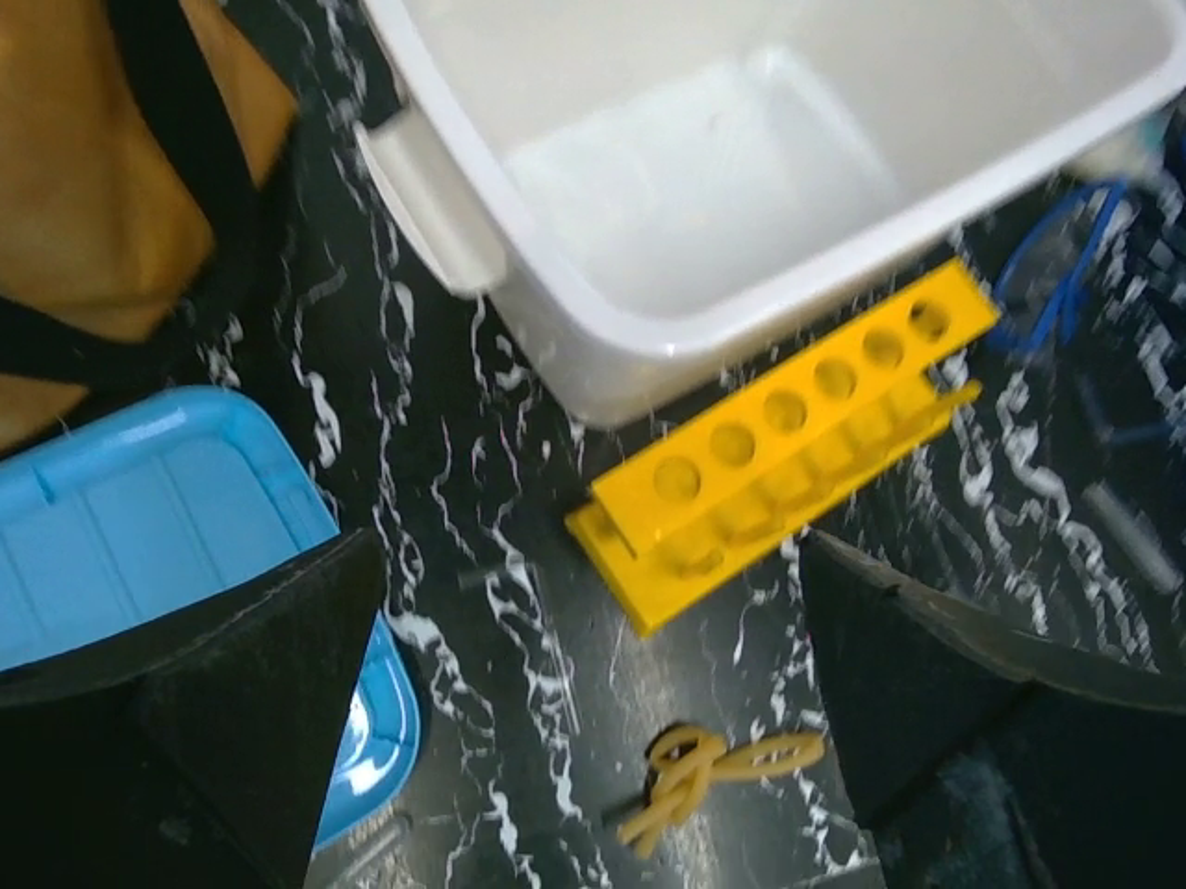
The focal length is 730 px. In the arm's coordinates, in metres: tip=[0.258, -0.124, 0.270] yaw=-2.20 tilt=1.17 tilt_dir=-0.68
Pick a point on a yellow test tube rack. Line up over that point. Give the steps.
Yellow test tube rack: at (714, 495)
Where the gripper would land: (530, 625)
Gap right in the image ≈ 0.077 m
Gap up in the image ≈ 0.052 m
Image right, in the arm's axes = (cos(yaw), sin(yaw)) = (cos(-2.20), sin(-2.20)) = (-0.589, -0.808)
Image up, in the arm's axes = (-sin(yaw), cos(yaw)) = (0.808, -0.589)
Move = gap right · image right + gap up · image up = 0.077 · (-0.589, -0.808) + 0.052 · (0.808, -0.589) = (-0.003, -0.093) m
Target = tip + move = (0.258, -0.124) + (-0.003, -0.093) = (0.255, -0.217) m
Length of the move = √((-0.003)² + (-0.093)²) = 0.093 m
Lined up before moving (within 0.02 m)? 0.093 ≥ 0.02, so no
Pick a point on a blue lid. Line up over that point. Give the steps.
Blue lid: at (171, 500)
Where the gripper would land: (530, 625)
Gap right in the image ≈ -0.191 m
Gap up in the image ≈ 0.058 m
Image right, in the arm's axes = (cos(yaw), sin(yaw)) = (cos(-2.20), sin(-2.20)) = (-0.589, -0.808)
Image up, in the arm's axes = (-sin(yaw), cos(yaw)) = (0.808, -0.589)
Move = gap right · image right + gap up · image up = -0.191 · (-0.589, -0.808) + 0.058 · (0.808, -0.589) = (0.159, 0.120) m
Target = tip + move = (0.258, -0.124) + (0.159, 0.120) = (0.417, -0.004) m
Length of the move = √(0.159² + 0.120²) = 0.199 m
Lined up before moving (within 0.02 m)? 0.199 ≥ 0.02, so no
